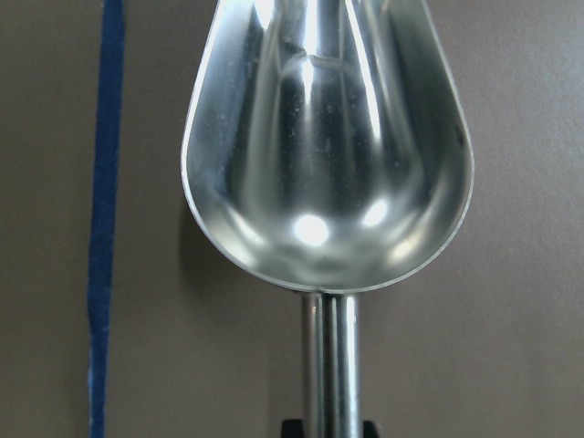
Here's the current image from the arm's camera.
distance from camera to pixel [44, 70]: 7.0 inches
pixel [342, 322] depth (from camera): 4.9 inches
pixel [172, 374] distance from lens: 7.0 inches
